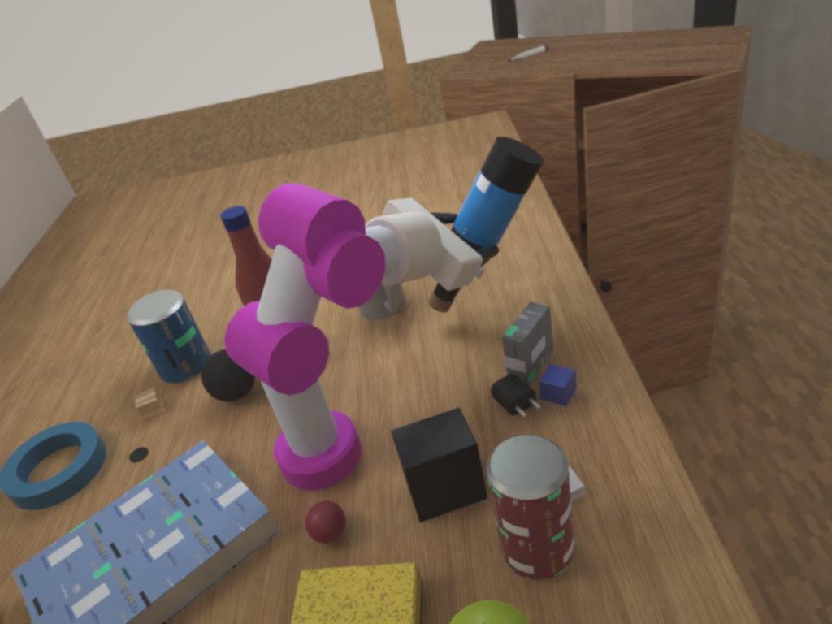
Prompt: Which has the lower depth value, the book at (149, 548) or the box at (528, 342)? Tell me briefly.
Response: Closer: the book

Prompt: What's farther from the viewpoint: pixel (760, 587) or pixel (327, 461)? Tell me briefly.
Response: It would be pixel (760, 587).

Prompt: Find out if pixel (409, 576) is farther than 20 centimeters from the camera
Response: yes

